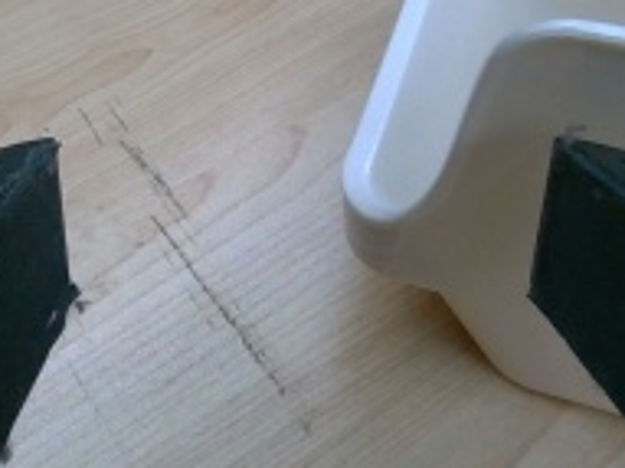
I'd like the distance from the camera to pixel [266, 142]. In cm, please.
22.1 centimeters.
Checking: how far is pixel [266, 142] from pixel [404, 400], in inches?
3.5 inches.
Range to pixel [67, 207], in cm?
20.5 centimeters.
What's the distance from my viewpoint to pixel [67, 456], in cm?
16.7 centimeters.
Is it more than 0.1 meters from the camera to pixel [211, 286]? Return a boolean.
True
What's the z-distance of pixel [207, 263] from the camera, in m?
0.197 meters.
